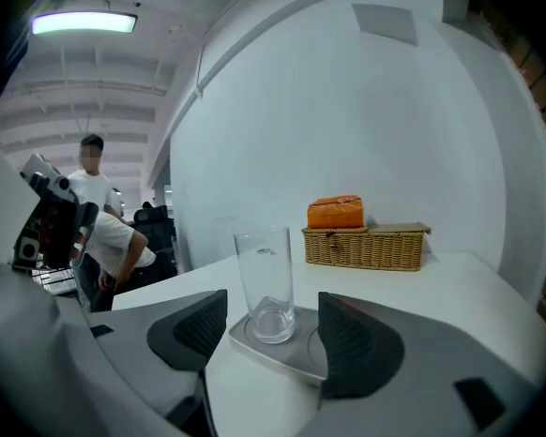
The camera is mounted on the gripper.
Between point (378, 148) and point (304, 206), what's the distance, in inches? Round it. 12 in
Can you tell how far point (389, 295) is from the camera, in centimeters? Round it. 18 cm
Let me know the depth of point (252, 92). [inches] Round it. 22 in
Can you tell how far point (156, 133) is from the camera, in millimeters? 1823 mm
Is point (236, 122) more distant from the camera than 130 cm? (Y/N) N
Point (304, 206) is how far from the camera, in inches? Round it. 20 in
